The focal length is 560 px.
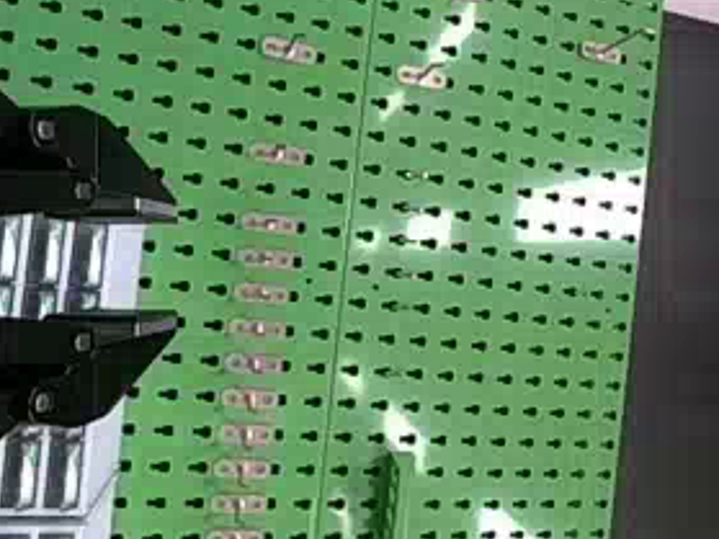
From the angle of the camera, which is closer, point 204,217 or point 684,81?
point 204,217

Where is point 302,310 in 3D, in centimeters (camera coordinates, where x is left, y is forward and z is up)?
(8.0, 81.3, -6.0)

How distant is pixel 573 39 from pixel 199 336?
743 millimetres

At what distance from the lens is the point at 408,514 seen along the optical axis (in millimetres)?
775

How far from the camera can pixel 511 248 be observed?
86.8 centimetres

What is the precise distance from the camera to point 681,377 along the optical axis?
3.287 feet

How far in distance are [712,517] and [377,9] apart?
43.58 inches

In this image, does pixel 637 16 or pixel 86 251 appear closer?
pixel 86 251

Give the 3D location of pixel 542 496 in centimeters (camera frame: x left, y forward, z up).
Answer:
(-29.8, 88.4, -36.8)

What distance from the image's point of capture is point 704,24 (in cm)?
98.3

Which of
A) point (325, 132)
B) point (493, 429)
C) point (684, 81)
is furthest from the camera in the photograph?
point (684, 81)

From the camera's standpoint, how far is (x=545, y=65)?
2.857 feet

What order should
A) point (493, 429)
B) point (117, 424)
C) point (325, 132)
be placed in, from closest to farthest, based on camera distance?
point (117, 424)
point (325, 132)
point (493, 429)

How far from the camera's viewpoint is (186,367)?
787 mm

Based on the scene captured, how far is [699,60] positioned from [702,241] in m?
0.336

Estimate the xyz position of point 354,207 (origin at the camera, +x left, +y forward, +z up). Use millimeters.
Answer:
(6, 823, 91)

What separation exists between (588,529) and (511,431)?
22.6cm

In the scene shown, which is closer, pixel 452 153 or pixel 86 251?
pixel 86 251

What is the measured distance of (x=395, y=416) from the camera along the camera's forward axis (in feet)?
2.755

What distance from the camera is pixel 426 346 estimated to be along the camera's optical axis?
2.777 feet

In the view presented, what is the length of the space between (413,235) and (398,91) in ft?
0.715

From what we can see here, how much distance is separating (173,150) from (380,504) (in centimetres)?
58.6

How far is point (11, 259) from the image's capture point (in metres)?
0.605
